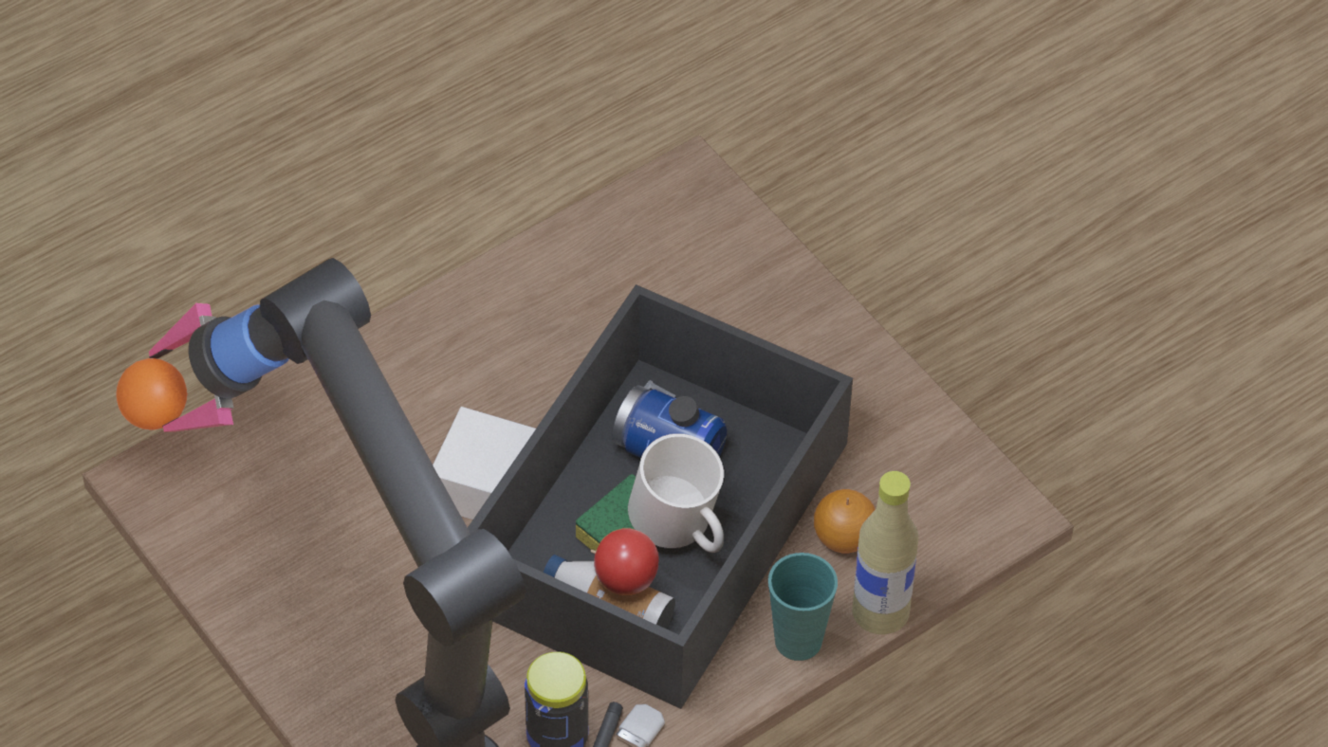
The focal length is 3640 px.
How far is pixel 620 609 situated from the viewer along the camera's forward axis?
3651 millimetres

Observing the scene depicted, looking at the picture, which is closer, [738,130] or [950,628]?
[950,628]

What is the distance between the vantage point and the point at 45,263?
5.109 metres

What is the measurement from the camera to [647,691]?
3.729 meters

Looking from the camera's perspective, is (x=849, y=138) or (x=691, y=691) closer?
(x=691, y=691)

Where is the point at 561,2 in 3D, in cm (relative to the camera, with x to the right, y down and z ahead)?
(-15.3, -55.2, 541.6)

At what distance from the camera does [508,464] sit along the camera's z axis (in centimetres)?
382.7

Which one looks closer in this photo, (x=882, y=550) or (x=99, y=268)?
(x=882, y=550)

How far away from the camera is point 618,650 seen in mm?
3696

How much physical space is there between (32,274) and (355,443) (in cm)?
172.9

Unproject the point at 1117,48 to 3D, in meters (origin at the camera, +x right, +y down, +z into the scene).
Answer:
(0.670, -0.479, 5.375)

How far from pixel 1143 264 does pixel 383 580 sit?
1679 mm

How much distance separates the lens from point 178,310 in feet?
16.608

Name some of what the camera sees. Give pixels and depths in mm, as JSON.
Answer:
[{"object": "mug", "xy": [677, 493], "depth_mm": 3837}, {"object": "cup", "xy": [801, 603], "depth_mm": 3761}]

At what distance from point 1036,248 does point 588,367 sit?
145.8 centimetres

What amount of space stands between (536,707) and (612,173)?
1722mm

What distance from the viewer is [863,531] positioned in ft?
12.066

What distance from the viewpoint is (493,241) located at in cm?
514.3
